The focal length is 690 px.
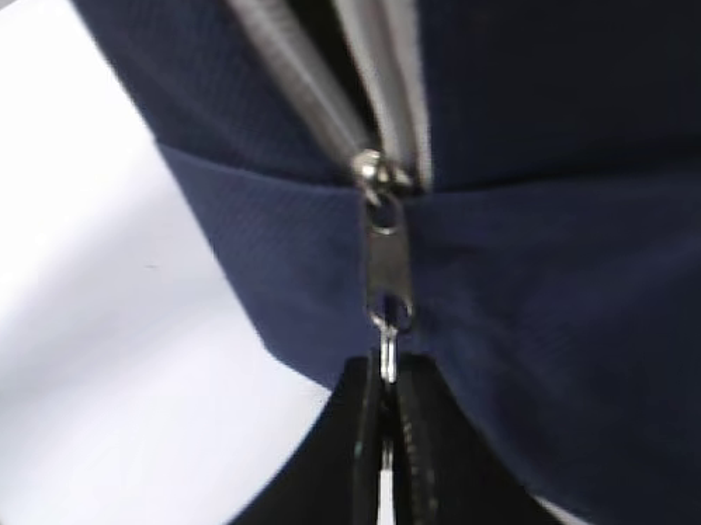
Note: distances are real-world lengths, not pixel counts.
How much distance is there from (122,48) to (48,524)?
158mm

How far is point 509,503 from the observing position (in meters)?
0.075

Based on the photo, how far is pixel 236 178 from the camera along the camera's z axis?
0.117 metres

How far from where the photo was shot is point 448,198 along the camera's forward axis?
0.103m

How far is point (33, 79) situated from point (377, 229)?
1.399ft

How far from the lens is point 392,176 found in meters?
0.102

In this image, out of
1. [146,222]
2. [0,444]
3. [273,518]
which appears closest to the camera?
[273,518]

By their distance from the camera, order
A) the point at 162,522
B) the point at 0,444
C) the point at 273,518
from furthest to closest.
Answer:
the point at 0,444 → the point at 162,522 → the point at 273,518

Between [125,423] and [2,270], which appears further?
[2,270]

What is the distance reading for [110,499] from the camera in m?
0.205

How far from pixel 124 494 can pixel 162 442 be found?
0.056 ft

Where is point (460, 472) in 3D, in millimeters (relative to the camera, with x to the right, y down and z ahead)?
(13, 25, 81)

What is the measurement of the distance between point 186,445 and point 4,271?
150 mm

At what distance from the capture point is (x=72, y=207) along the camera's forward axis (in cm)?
32.8

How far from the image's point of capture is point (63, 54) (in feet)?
1.565

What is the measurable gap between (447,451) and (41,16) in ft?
1.890

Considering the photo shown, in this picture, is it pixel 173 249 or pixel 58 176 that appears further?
pixel 58 176

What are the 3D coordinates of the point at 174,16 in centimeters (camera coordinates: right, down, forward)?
(-2.2, -3.1, 8.9)

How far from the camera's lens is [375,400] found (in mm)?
99

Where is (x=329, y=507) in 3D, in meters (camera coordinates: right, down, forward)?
(-0.002, 0.026, 0.075)

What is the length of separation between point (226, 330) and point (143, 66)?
144 millimetres

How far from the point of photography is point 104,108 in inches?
15.44

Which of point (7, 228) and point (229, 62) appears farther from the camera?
point (7, 228)
